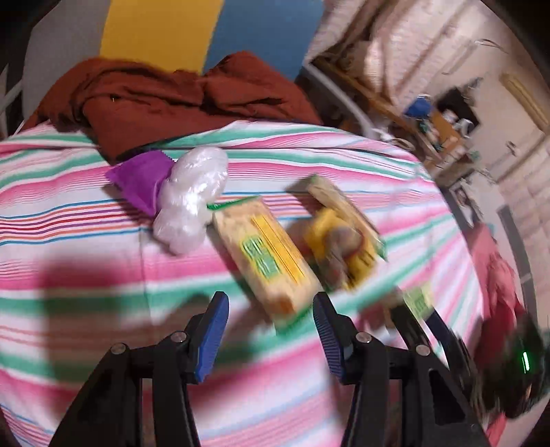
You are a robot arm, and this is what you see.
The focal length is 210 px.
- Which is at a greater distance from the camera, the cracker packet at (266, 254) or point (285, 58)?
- point (285, 58)
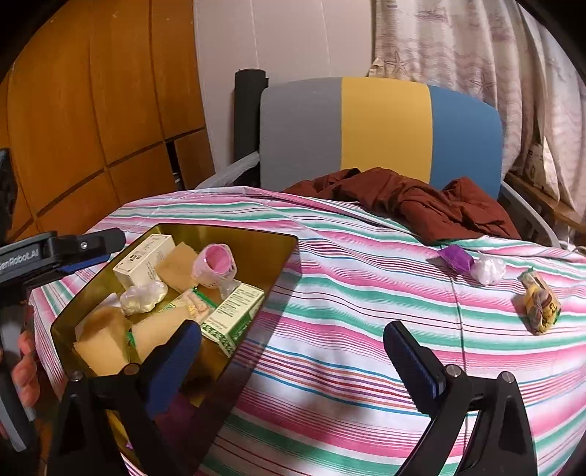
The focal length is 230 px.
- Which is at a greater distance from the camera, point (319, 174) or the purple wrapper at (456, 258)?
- point (319, 174)
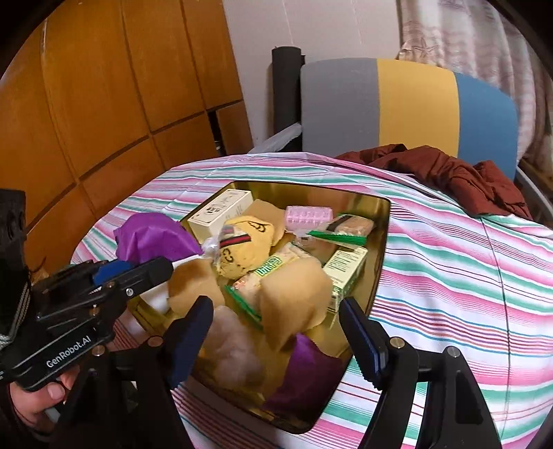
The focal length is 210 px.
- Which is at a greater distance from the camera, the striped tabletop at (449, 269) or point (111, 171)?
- point (111, 171)
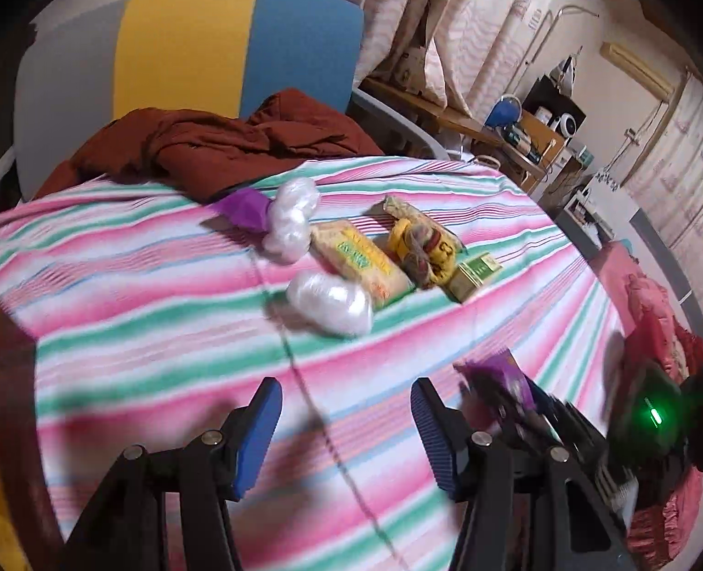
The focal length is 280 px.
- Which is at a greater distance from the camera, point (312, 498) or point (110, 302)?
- point (110, 302)
